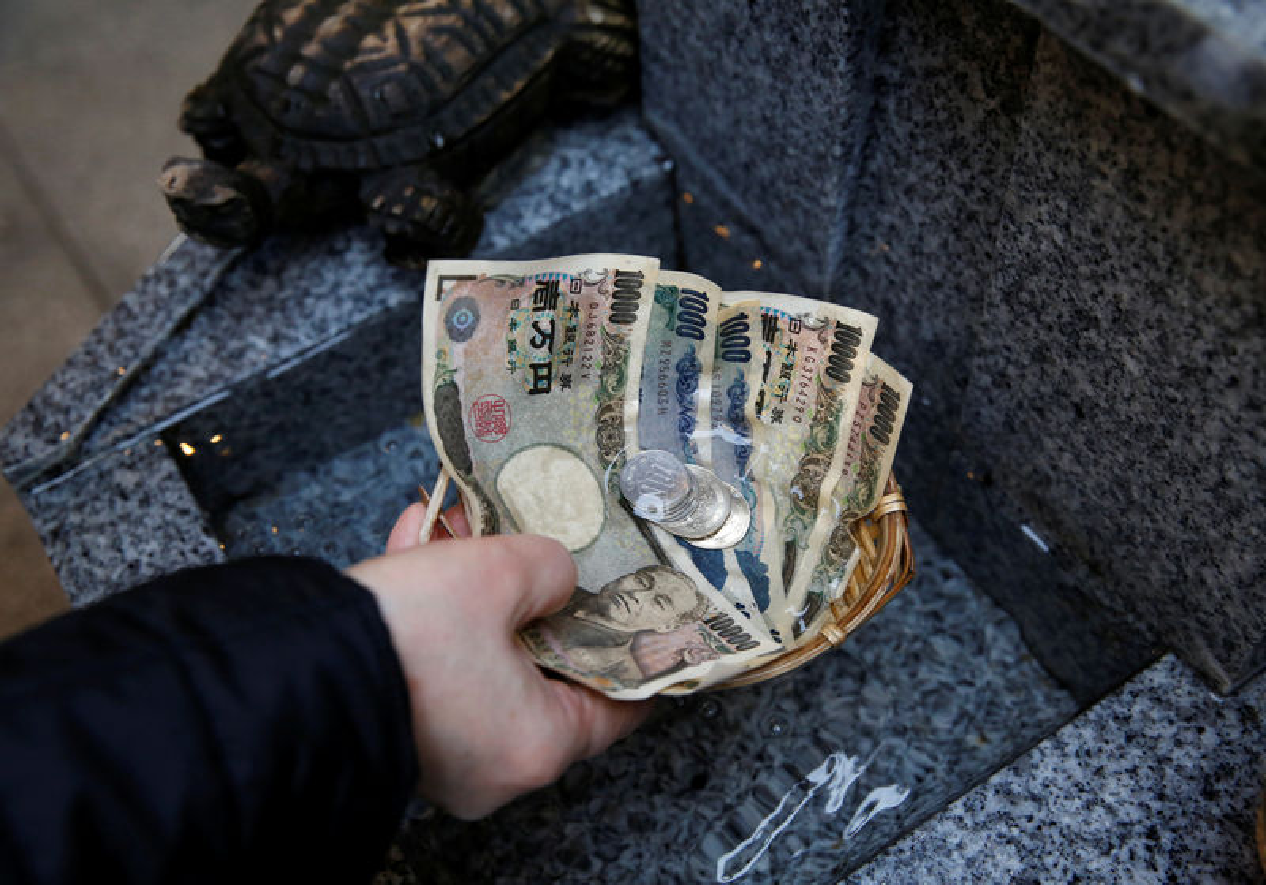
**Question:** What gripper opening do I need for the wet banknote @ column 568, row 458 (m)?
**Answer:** ~0.062 m

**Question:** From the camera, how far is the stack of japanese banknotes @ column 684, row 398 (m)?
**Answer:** ~0.471 m

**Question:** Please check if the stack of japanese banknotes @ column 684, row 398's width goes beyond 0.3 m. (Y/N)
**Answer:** N

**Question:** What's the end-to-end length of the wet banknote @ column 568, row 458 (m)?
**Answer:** ~0.152 m

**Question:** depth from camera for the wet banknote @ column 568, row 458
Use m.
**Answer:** ~0.463 m

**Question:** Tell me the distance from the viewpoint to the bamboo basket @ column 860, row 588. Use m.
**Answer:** ~0.428 m

